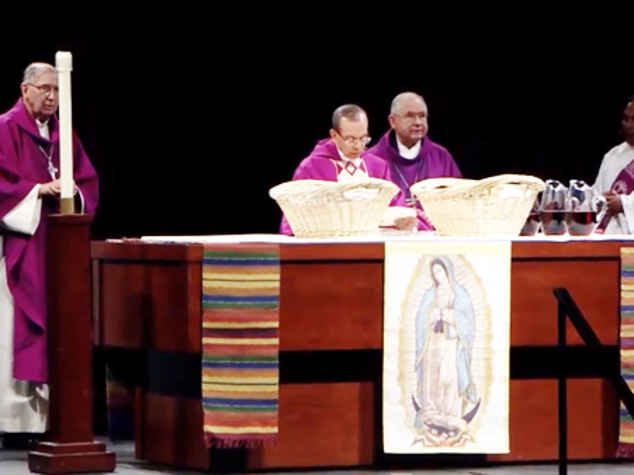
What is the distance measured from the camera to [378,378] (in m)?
16.2

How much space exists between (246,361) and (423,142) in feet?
15.0

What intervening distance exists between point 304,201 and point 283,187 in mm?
185

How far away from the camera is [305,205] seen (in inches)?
646

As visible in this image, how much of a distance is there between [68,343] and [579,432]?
2017 millimetres

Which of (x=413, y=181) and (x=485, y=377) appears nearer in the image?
(x=485, y=377)

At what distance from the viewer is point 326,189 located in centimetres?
1636

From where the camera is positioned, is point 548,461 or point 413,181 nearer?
point 548,461

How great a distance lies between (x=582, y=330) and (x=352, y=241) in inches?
107

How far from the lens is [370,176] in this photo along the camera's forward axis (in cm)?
1862

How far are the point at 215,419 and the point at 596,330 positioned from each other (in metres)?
1.63

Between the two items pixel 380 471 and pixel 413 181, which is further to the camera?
pixel 413 181

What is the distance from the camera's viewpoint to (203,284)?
1570cm

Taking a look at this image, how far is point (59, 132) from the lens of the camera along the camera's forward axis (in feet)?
53.4

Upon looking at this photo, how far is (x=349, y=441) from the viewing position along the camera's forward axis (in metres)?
16.1

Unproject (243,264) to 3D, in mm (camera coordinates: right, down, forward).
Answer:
(-264, 99, 15690)

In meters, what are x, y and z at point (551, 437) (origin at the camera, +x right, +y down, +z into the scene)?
(0.89, 0.76, 16.48)

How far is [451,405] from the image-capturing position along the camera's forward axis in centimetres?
1614

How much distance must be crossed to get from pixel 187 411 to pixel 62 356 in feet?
1.72

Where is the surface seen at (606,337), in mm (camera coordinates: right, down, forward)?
(1098, 381, 16445)

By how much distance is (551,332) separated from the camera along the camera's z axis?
16.4 m
